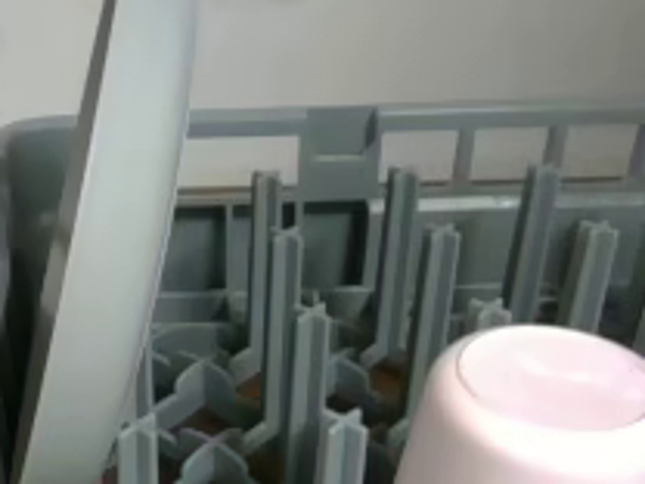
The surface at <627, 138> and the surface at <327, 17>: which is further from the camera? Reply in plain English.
Looks like the surface at <327, 17>.

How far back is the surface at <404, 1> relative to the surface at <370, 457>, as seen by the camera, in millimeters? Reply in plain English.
Depth difference is 247mm.

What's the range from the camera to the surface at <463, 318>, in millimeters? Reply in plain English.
Maybe 467mm.

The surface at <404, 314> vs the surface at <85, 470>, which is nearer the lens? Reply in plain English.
The surface at <85, 470> is nearer the lens.

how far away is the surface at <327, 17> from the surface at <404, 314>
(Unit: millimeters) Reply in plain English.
My estimate is 213mm.

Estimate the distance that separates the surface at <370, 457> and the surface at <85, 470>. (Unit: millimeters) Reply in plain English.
It's about 144mm.

